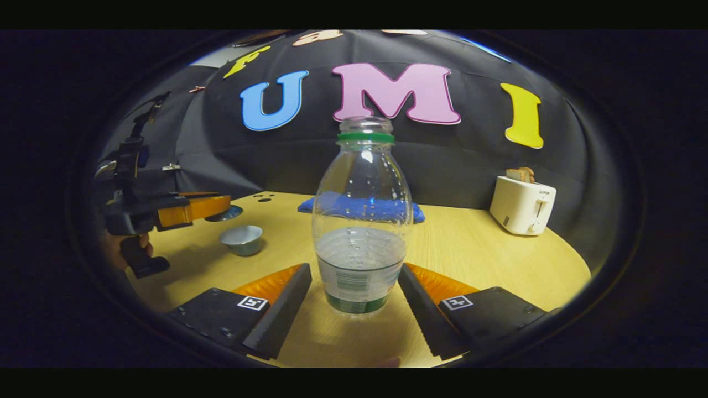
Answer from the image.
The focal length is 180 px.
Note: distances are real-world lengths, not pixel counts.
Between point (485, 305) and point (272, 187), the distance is 80.4cm.
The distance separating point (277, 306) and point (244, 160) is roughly 79.1cm.
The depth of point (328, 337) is 14.3cm.
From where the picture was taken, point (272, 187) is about 73.1cm away.
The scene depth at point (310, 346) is 12.9cm.
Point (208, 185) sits 63.7cm from the camera.
